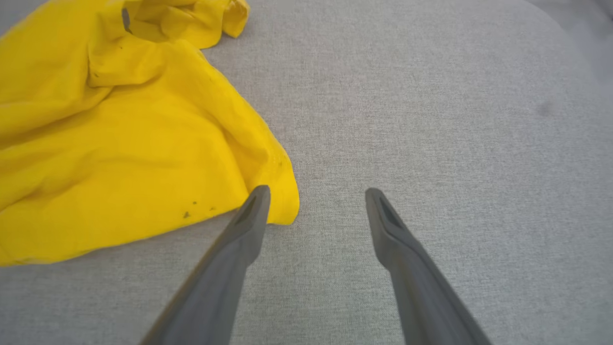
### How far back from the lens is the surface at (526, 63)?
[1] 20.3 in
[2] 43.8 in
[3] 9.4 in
3

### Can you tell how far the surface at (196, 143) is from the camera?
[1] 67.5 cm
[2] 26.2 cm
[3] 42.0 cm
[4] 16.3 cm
4

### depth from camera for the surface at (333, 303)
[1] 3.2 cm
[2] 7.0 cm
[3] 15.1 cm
3

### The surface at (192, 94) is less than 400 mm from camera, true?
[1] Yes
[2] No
1

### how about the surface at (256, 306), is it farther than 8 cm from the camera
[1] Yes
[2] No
1

